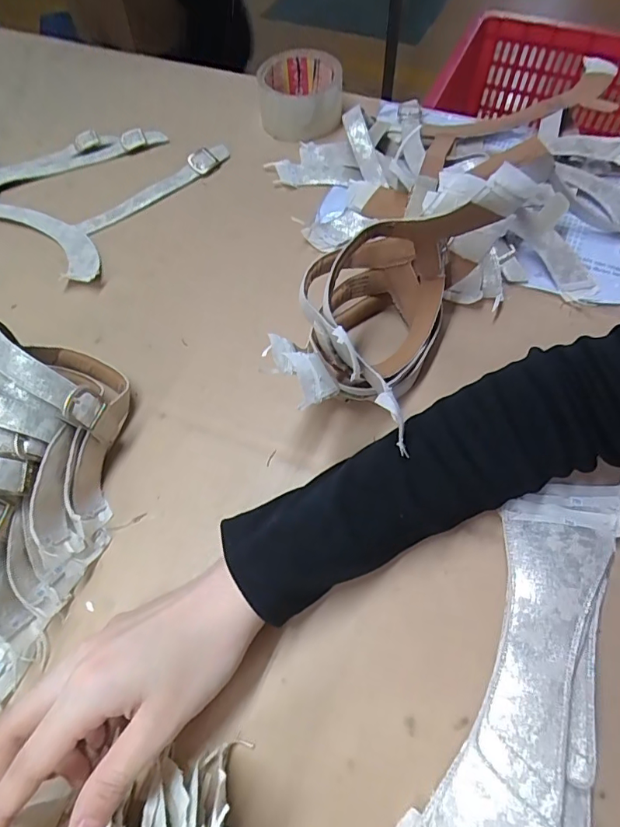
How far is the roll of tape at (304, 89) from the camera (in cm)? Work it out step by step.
Edge pixels: (299, 48), (299, 142)
Physical span ~ 10.3 cm
Span in the image = 142 - 48 = 94 px
Focal length ~ 480 px
Depth = focal length * physical span / span in the image = 480 * 10.3 / 94 = 52.6 cm
